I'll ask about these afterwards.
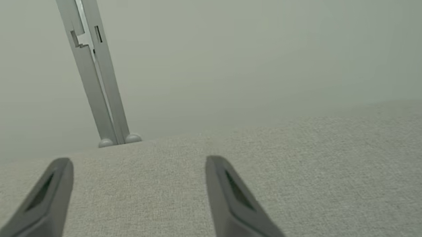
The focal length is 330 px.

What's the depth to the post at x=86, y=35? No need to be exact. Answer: I'd say 68 centimetres.
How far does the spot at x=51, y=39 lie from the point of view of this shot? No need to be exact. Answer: I'd estimate 67 centimetres.
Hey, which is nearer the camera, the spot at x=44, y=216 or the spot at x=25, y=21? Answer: That would be the spot at x=44, y=216.
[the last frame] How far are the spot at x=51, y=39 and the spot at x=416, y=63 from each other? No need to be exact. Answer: They're about 76 centimetres apart.
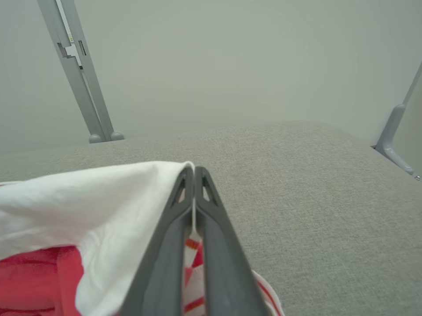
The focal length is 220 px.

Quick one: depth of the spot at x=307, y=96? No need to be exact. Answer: It's 70 centimetres away.
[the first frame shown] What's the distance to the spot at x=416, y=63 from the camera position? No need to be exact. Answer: Approximately 80 centimetres.
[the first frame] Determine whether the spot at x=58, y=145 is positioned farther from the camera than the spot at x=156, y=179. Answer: Yes
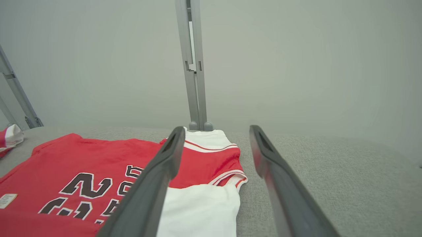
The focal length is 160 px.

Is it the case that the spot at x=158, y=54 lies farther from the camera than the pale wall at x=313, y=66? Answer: Yes
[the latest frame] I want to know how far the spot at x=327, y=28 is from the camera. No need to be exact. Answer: Estimated at 50 centimetres.
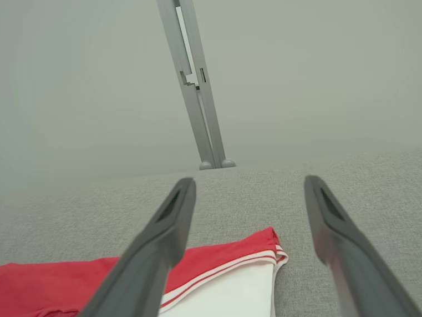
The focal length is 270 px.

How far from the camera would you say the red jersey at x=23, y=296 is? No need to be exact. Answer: Looks like 29 centimetres.
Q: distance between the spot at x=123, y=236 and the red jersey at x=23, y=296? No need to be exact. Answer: Estimated: 11 centimetres.
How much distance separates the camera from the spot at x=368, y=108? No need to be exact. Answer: The camera is 66 centimetres from the spot at x=368, y=108.
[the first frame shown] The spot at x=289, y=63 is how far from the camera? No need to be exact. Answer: About 76 centimetres from the camera.
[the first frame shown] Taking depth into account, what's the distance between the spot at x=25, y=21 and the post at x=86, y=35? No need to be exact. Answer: Just about 13 centimetres.
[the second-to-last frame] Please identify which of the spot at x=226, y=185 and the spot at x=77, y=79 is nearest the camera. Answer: The spot at x=226, y=185 is the nearer one.
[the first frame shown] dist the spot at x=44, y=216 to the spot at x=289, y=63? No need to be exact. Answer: They're about 73 centimetres apart.
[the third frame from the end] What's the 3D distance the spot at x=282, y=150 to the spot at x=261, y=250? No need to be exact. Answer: About 17 centimetres, straight-line.
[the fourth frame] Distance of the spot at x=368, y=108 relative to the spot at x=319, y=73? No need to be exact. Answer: Roughly 16 centimetres in a straight line.
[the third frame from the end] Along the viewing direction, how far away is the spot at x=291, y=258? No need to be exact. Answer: Close to 19 centimetres.
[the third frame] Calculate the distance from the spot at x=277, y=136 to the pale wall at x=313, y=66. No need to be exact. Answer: It comes to 34 centimetres.
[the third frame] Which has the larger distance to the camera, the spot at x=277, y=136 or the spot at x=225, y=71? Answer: The spot at x=225, y=71 is farther.
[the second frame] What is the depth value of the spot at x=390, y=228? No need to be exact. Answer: Maybe 22 centimetres.
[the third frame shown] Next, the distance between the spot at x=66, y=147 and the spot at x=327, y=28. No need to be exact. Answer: Straight line: 78 centimetres.
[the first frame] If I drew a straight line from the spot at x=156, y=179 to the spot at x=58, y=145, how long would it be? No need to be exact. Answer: Straight line: 51 centimetres.
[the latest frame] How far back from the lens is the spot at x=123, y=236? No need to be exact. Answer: Roughly 36 centimetres from the viewpoint.
